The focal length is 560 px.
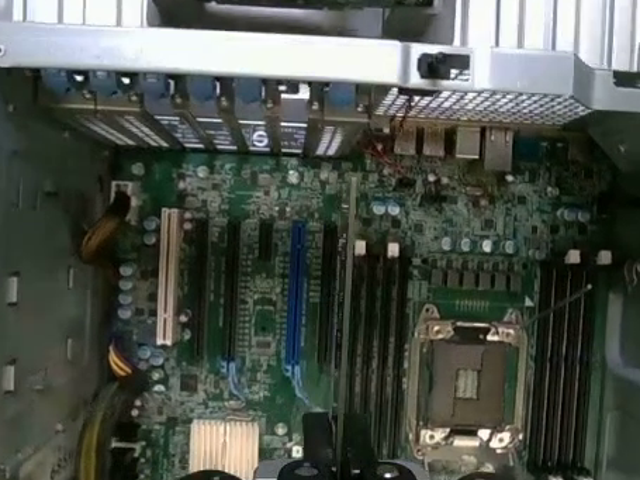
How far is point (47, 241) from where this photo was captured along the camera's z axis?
0.859 feet

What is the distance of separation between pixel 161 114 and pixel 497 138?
0.197m

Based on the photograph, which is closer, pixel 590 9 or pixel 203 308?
pixel 203 308

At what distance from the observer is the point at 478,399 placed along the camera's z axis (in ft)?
1.195

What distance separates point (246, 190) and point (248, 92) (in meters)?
0.126

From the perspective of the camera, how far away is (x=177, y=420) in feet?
1.158

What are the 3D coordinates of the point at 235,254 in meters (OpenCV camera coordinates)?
(-0.053, 0.009, 0.347)

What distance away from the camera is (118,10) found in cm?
37.3

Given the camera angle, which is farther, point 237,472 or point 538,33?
point 538,33

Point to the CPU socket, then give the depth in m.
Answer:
[463,389], 0.364 m

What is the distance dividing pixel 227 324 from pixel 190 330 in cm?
2.4

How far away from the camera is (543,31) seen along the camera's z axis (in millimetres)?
396

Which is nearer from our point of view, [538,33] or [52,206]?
[52,206]

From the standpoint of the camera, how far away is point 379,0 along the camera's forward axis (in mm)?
338

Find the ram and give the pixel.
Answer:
[348, 285]

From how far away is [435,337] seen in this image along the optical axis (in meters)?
0.359

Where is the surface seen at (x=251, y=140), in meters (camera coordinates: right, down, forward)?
(-0.039, -0.056, 0.312)

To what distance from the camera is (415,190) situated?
0.364 meters

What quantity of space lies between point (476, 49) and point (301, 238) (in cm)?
16.9
